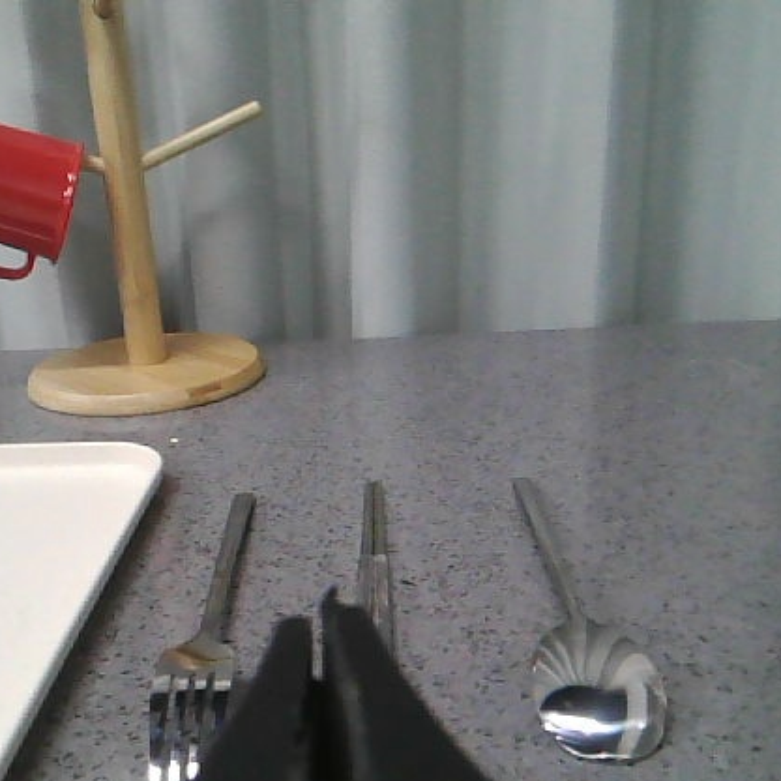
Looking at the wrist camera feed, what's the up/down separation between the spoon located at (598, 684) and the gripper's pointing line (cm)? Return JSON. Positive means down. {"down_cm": 9.1}
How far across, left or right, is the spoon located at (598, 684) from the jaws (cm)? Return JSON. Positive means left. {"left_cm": -7.9}
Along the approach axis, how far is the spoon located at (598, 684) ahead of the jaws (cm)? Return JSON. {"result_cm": 12.5}
